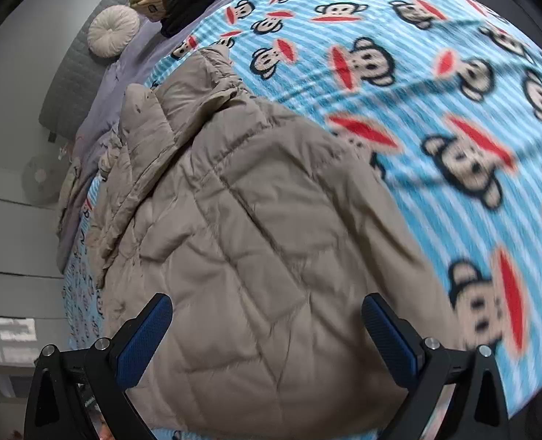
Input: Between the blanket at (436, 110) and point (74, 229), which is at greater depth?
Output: Point (74, 229)
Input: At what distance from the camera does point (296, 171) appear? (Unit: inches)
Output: 6.7 inches
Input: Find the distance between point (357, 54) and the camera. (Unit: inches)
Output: 7.0 inches
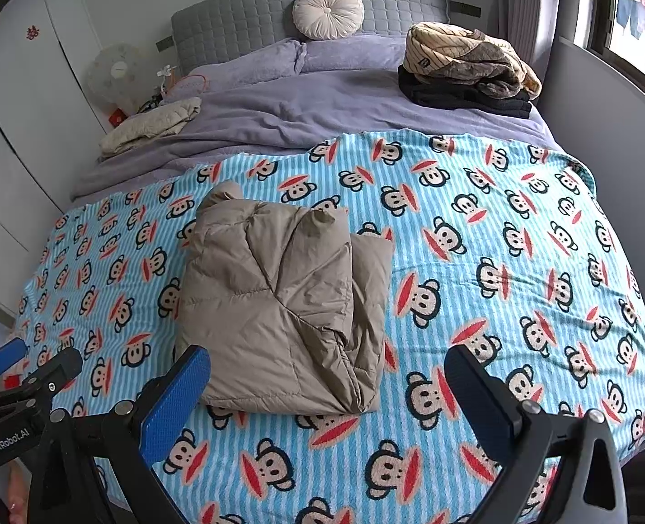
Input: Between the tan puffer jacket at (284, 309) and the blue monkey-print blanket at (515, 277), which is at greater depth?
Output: The blue monkey-print blanket
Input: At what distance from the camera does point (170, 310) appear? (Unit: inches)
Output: 16.7 inches
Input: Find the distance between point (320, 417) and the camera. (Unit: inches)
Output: 12.5 inches
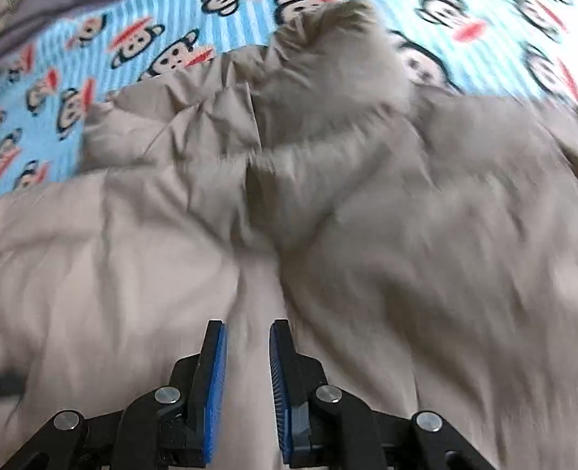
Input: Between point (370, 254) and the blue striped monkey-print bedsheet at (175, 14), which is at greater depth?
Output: The blue striped monkey-print bedsheet at (175, 14)
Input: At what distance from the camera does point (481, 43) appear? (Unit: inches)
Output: 8.5 inches
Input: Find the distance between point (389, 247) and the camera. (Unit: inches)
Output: 5.1 inches
